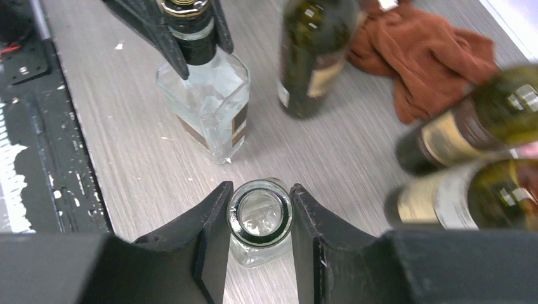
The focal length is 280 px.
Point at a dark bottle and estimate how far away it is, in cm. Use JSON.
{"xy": [320, 20], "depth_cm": 24.0}
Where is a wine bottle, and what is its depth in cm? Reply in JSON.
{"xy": [490, 123], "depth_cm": 23.6}
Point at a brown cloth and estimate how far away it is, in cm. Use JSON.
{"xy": [436, 57], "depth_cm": 39.6}
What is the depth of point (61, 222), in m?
0.396
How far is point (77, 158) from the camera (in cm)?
42.1
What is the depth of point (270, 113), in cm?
43.2
